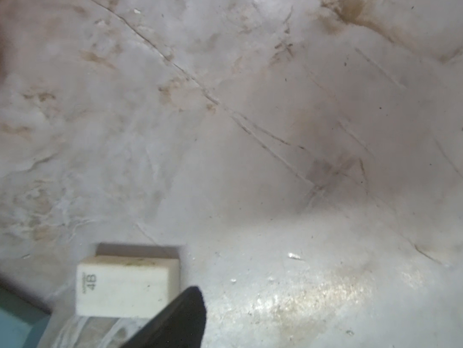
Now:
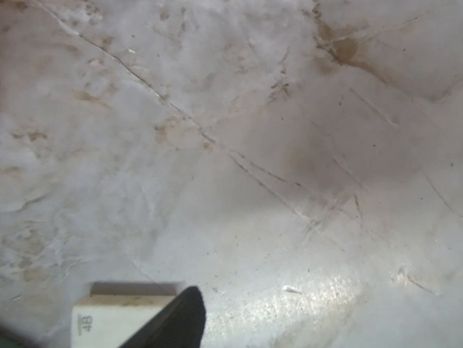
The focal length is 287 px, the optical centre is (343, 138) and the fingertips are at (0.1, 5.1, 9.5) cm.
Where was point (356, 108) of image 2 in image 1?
[361, 69]
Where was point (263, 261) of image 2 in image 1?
[265, 227]
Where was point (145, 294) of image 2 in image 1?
[149, 257]
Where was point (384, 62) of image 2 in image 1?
[391, 20]
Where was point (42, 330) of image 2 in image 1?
[49, 289]
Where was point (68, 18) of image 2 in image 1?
out of view
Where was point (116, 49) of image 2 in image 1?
[122, 9]
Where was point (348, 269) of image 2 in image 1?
[353, 236]
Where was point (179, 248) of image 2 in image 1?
[182, 211]
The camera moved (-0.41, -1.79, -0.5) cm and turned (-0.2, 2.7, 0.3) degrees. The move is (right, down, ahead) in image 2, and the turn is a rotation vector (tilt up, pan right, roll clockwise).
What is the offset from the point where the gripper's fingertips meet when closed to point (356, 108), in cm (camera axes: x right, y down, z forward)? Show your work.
Same point in image 1: (361, 69)
Lens distortion: small
With the camera's turn undone = (361, 69) rotated by (0.2, -2.7, -0.3) degrees = (347, 68)
Shift in y = 68 - 108 = -40 px
Pixels from centre = 68 - 138 = -70 px
Depth = (focal length * move down - pixels from centre * move ahead) / shift = (287 * (-1.79) - (-70) * (-0.5)) / (-40) = (-513.73 - 35) / (-40) = -548.73 / (-40) = 13.7 cm
Right of the camera = (x - centre x) * depth / focal length = (356 - 343) * 13.7 / 287 = 0.6 cm
Down from the camera = (y - centre y) * depth / focal length = (108 - 138) * 13.7 / 287 = -1.4 cm
From the fingertips = (right, down, depth) - fingertips = (0.6, -1.4, 13.7) - (0.1, 5.1, 9.5) = (0.5, -6.5, 4.2) cm
Between the fingers? no
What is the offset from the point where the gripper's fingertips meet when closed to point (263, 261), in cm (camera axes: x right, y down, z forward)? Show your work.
Same point in image 1: (265, 227)
Lens distortion: small
With the camera's turn undone = (265, 227) rotated by (0.2, -2.7, -0.3) degrees = (251, 228)
Shift in y = 228 - 261 = -33 px
Pixels from centre = 228 - 138 = 90 px
Depth = (focal length * move down - pixels from centre * move ahead) / shift = (287 * (-1.79) - 90 * (-0.5)) / (-33) = (-513.73 - (-45)) / (-33) = -468.73 / (-33) = 14.2 cm
Right of the camera: about -4.0 cm
Down from the camera: about 5.7 cm
From the fingertips = (right, down, depth) - fingertips = (-4.0, 5.7, 14.2) - (0.1, 5.1, 9.5) = (-4.1, 0.6, 4.7) cm
Between the fingers? no
